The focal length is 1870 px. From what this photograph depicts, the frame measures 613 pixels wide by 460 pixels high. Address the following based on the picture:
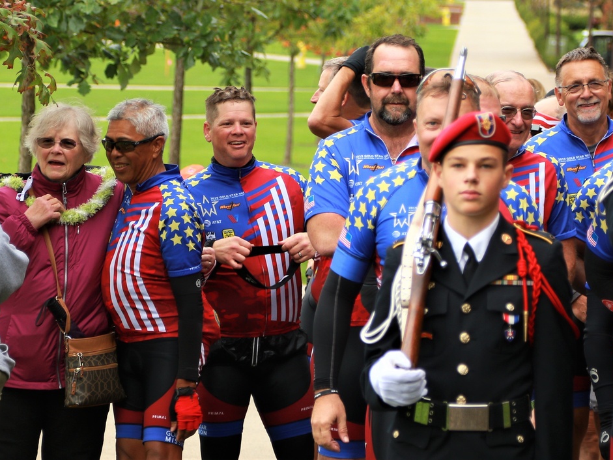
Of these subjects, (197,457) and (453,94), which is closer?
(453,94)

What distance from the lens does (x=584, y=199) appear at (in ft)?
28.0

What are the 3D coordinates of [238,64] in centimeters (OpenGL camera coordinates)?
(-61, 148, -1677)

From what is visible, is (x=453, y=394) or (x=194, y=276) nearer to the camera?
(x=453, y=394)

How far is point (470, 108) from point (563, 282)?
1092mm

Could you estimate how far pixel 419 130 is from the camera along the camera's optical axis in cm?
688

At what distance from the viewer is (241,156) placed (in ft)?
33.6

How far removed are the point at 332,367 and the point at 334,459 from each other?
141cm

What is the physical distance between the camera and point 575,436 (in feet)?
33.3

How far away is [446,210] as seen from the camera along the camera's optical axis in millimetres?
6249

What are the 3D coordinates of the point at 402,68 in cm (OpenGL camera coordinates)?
(45, 76, -880)

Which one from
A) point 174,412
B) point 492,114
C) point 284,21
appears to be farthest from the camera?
point 284,21

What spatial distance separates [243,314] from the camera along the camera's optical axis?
395 inches

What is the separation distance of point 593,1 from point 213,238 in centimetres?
4796

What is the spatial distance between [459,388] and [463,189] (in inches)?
25.9

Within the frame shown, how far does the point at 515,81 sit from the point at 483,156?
399cm

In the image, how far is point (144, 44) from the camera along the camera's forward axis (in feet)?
50.9

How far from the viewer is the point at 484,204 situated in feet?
18.6

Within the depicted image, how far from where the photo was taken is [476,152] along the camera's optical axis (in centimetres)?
569

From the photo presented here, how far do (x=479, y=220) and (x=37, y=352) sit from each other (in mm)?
3523

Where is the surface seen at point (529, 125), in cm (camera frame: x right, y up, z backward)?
(112, 53, -943)

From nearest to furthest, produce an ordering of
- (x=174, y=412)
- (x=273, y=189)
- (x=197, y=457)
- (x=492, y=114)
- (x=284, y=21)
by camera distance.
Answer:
1. (x=492, y=114)
2. (x=174, y=412)
3. (x=273, y=189)
4. (x=197, y=457)
5. (x=284, y=21)

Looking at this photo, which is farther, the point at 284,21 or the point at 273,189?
the point at 284,21
